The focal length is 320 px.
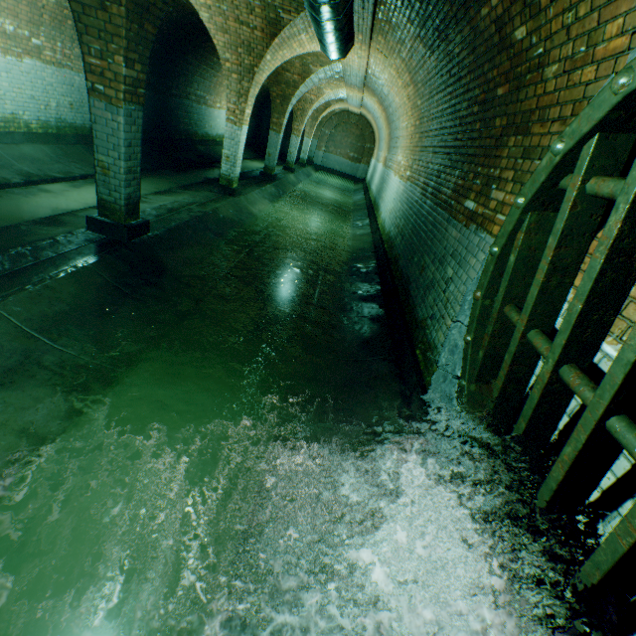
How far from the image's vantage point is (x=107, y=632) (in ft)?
5.98

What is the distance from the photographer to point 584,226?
1.39 meters

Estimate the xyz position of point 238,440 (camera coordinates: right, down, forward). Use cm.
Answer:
(-77, 120, 311)

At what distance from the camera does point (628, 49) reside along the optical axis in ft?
5.70

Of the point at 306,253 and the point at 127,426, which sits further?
the point at 306,253

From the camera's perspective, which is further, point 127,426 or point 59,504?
point 127,426

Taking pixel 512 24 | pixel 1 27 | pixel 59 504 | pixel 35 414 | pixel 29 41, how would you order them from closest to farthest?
pixel 59 504 → pixel 35 414 → pixel 512 24 → pixel 1 27 → pixel 29 41

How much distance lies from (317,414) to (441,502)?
1625 millimetres

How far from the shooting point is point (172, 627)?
75.2 inches

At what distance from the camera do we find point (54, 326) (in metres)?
3.34

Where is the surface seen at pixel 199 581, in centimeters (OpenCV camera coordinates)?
(-79, 176, 212)

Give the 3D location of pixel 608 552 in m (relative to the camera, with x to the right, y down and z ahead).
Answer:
(0.96, 0.77, 1.05)

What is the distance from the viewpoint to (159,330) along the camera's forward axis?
13.0ft

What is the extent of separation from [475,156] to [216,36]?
280 inches

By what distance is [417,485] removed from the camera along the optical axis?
2.45 metres

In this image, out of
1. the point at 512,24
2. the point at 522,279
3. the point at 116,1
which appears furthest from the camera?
the point at 116,1

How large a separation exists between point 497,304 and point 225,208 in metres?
7.80

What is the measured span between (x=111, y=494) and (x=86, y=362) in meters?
1.43

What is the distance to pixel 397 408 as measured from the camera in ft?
11.4

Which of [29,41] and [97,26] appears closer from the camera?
[97,26]

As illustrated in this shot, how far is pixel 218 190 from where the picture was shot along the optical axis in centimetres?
929

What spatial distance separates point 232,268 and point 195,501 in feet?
14.5

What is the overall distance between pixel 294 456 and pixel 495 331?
2.05 metres
